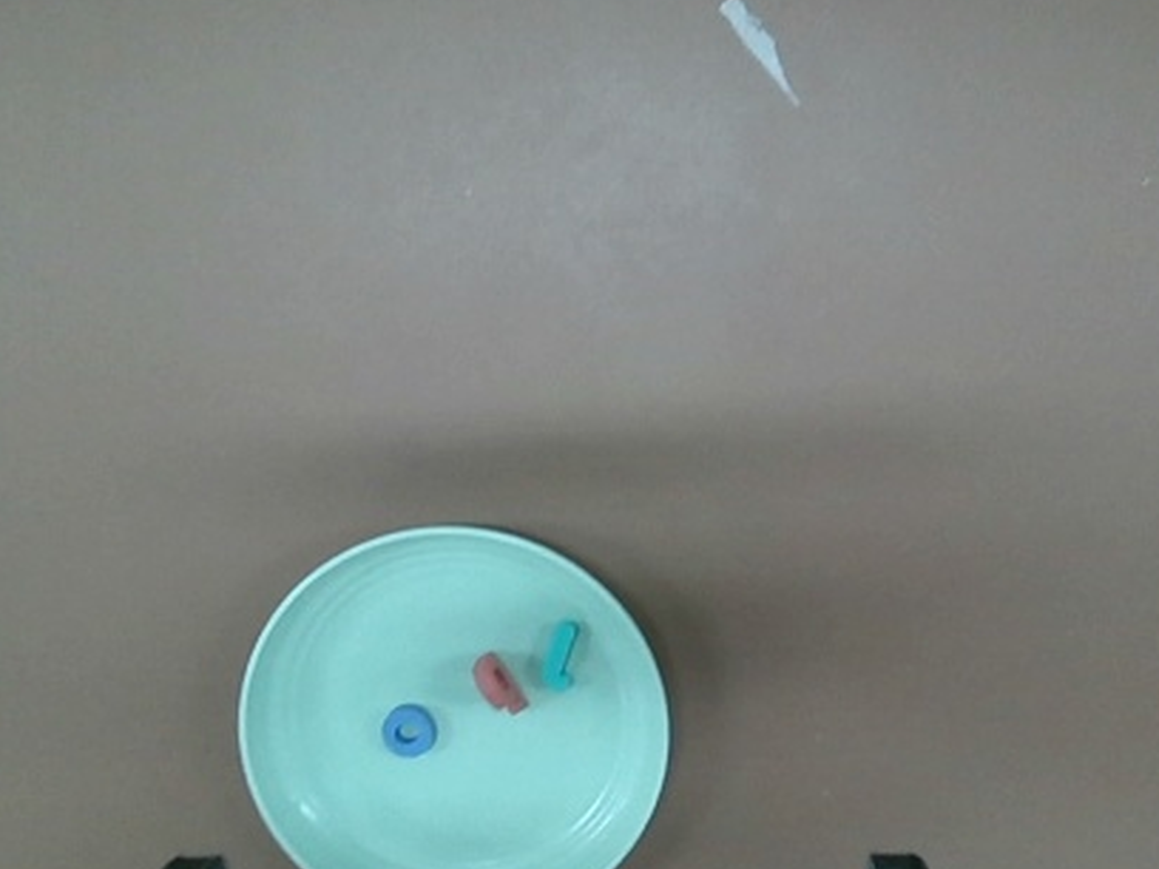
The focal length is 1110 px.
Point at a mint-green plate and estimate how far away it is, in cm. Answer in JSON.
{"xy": [475, 836], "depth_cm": 53.4}
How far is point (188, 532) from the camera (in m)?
0.517
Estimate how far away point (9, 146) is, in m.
0.488
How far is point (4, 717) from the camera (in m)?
0.533
